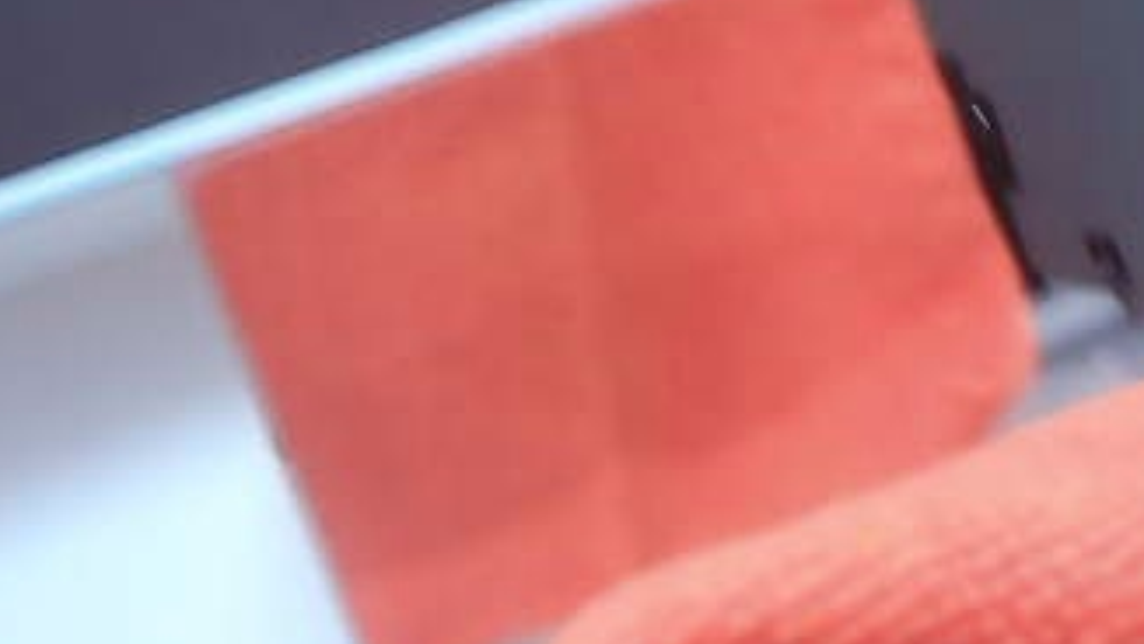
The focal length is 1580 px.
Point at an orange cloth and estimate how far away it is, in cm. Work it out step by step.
Pixel: (655, 281)
Endpoints: (283, 434), (971, 167)
Size in pixels = sqrt((971 - 283)^2 + (434 - 167)^2) = 738 px
True size ≈ 13.2 cm
Distance from the camera = focal length * true size / size in pixels = 1580 * 13.2 / 738 = 28.3 cm
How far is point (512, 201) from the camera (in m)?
0.262
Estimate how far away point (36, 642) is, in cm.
43.9
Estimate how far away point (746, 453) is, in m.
0.293
